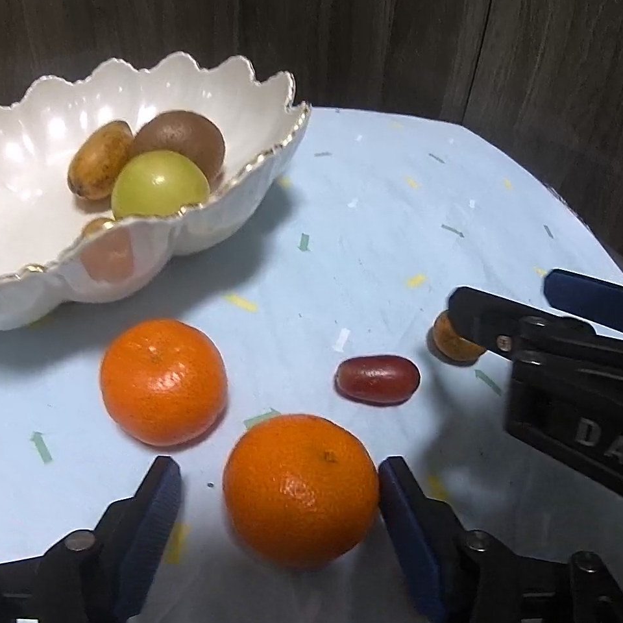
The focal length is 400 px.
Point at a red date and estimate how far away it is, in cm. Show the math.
Position in the image: (385, 378)
Endpoints: (334, 380), (420, 380)
Size in the image = 420 - 334 = 86 px
Physical size ≈ 3.4 cm
Distance = focal length · physical size / size in the image = 400 · 3.4 / 86 = 15.8 cm
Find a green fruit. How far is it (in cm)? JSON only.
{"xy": [158, 182], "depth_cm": 16.0}
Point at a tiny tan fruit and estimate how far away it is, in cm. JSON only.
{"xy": [100, 158], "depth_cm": 18.7}
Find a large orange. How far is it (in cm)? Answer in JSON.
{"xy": [299, 481], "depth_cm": 10.1}
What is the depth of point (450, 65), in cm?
32.9
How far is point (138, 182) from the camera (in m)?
0.159
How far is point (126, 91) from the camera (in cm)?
25.9
